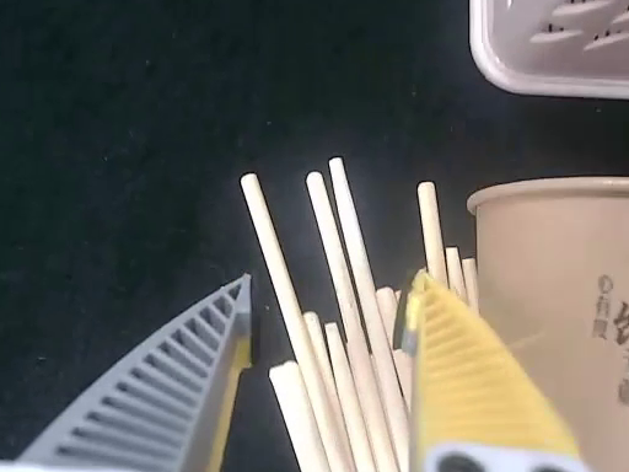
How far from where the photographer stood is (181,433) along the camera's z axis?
86mm

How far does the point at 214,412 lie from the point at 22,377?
101 mm

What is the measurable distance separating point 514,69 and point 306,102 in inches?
2.78

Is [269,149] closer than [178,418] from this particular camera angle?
No

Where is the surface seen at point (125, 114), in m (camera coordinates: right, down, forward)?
(-0.063, -0.040, 0.185)

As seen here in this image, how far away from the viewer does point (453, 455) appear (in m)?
0.08

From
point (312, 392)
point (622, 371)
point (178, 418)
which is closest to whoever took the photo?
point (178, 418)

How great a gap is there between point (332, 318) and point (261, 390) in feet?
0.10

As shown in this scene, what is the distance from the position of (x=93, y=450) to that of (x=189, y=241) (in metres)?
0.10

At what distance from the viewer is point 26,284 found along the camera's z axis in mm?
175

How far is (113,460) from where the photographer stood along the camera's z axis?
0.08 meters

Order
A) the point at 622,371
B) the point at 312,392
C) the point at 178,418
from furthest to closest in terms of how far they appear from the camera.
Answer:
the point at 312,392 > the point at 622,371 > the point at 178,418

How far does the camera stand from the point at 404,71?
0.19 m

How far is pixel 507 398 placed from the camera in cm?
9.4

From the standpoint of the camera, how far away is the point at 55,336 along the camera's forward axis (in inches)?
6.81

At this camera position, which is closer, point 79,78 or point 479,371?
point 479,371

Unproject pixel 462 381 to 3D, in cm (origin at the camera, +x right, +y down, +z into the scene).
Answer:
(2.6, 2.5, 9.9)

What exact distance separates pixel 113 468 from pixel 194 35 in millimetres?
153

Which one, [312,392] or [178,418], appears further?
[312,392]

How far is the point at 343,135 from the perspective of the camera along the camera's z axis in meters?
0.19

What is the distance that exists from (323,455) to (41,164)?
0.420 ft

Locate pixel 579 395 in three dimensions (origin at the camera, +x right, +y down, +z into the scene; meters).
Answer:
(0.059, 0.035, 0.127)

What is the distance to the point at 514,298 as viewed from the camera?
141 millimetres
